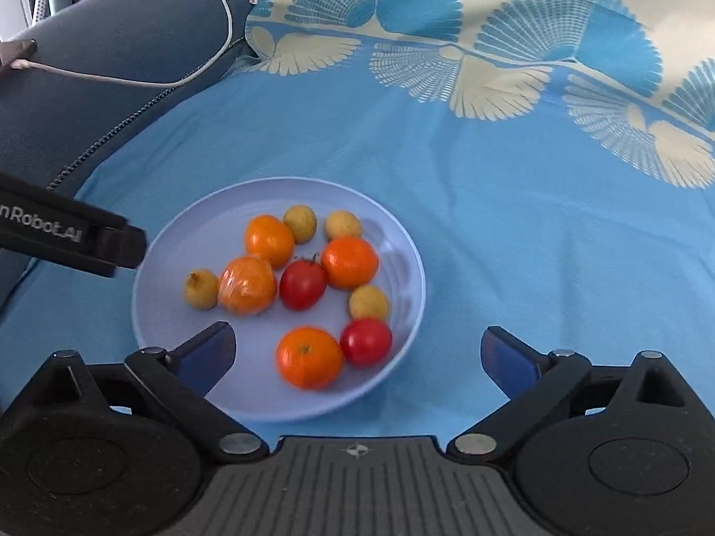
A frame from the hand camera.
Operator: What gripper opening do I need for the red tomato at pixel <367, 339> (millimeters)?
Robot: 30 millimeters
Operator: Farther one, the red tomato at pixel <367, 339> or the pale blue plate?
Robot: the pale blue plate
